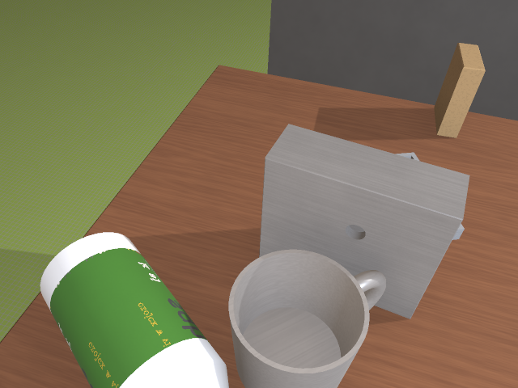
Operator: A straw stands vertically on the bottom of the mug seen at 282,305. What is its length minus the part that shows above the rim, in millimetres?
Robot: about 51 mm
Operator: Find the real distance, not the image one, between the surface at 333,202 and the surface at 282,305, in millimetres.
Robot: about 77 mm
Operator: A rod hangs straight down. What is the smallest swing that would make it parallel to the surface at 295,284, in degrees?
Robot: about 4 degrees
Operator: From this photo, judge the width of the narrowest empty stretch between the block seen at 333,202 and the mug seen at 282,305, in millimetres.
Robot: about 5 mm
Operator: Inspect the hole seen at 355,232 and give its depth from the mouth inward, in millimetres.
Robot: about 7 mm
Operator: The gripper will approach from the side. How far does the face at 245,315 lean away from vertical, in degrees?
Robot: about 4 degrees
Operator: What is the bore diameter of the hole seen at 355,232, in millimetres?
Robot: about 12 mm
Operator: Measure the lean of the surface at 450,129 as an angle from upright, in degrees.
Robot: about 0 degrees
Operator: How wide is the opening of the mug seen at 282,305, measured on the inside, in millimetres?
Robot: about 66 mm
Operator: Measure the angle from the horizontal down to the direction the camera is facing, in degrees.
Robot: about 44 degrees
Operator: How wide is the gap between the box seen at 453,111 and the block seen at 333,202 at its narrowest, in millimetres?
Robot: about 177 mm
